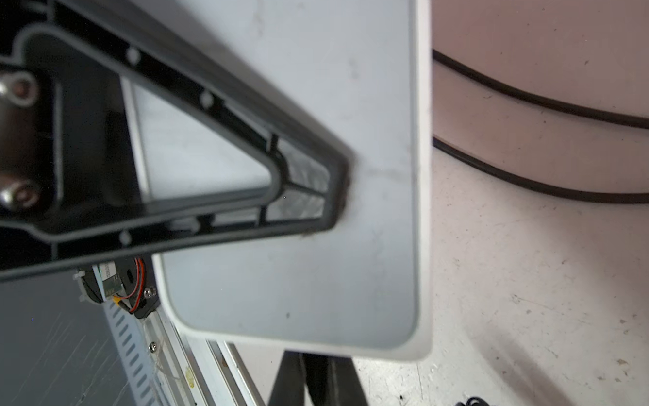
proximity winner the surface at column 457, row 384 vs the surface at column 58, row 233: surface at column 58, row 233
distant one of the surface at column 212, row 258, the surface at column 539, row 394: surface at column 539, row 394
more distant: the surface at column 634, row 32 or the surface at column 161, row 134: surface at column 634, row 32
